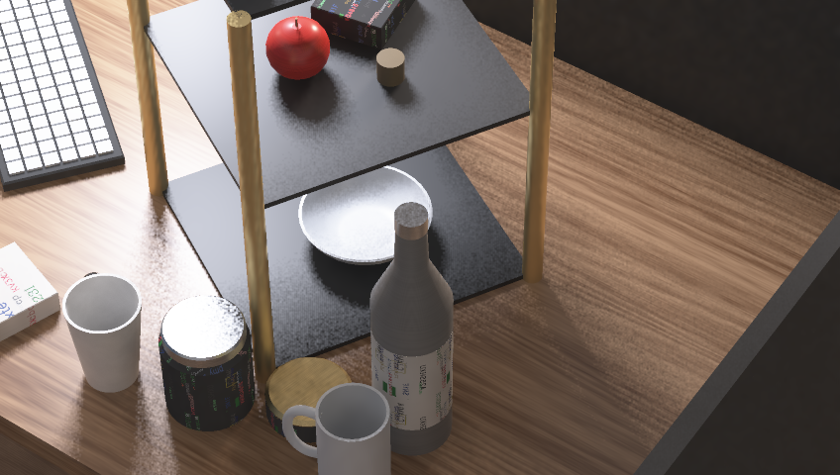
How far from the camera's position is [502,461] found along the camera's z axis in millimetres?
2427

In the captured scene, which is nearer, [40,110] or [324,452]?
[324,452]

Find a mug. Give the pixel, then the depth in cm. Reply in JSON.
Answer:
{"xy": [347, 430], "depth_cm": 240.8}

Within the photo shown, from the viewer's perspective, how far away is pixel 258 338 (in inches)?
96.07

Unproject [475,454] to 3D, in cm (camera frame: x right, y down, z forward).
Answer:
(5.3, 20.8, 243.2)

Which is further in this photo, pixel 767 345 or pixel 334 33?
pixel 334 33

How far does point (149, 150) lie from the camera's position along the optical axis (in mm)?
2607

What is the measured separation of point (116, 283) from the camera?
2.451 metres

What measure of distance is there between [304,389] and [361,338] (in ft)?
0.360

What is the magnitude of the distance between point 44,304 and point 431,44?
0.466m

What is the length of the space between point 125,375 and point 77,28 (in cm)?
50.5

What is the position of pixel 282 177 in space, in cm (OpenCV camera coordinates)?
(-12.6, -5.5, 234.2)

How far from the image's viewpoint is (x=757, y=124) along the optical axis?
8.760 ft

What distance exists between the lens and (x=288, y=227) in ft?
8.593

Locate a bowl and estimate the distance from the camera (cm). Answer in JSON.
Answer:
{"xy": [360, 215], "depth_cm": 262.5}

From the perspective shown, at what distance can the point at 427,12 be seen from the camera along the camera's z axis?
2.489 metres

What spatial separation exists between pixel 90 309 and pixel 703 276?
61.8cm

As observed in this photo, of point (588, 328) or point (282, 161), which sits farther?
point (588, 328)

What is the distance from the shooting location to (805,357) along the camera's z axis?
2.215 meters
